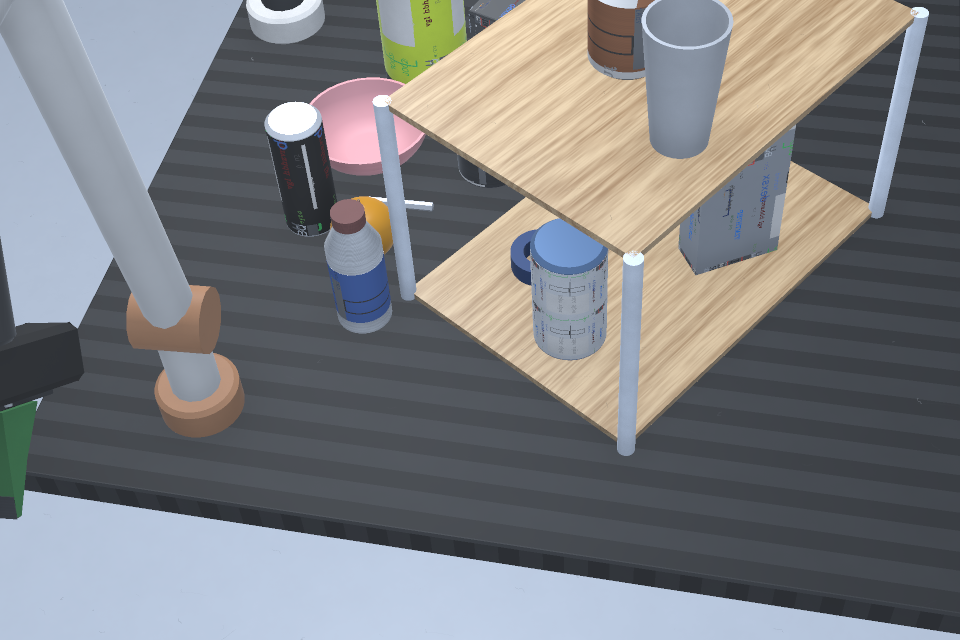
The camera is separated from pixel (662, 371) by one hundred twenty-six centimetres.
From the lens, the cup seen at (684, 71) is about one hundred three centimetres away.
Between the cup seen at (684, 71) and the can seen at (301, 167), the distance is forty-four centimetres.
